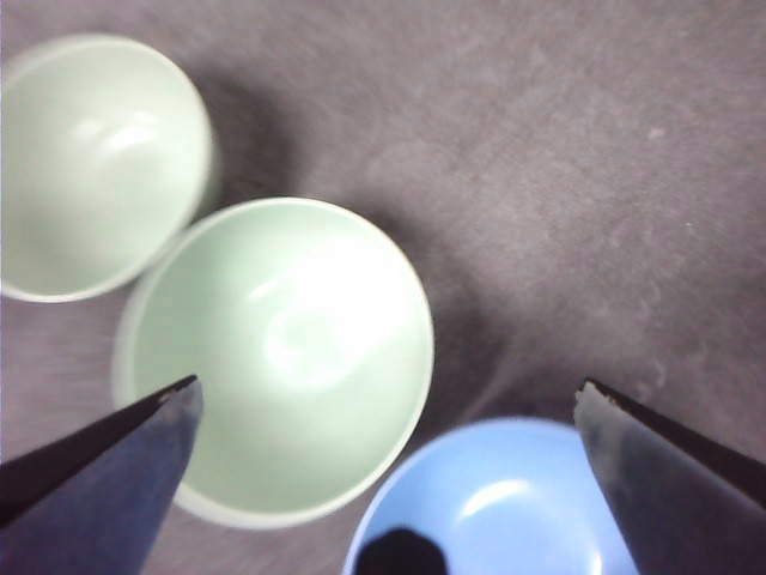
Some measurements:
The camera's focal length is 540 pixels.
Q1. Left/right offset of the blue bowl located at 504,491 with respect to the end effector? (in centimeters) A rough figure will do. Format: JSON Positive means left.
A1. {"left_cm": -5}

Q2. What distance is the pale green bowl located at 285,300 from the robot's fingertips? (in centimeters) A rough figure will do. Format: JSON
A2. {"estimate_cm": 16}

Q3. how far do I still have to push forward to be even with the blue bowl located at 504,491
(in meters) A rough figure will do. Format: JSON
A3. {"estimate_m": 0.08}

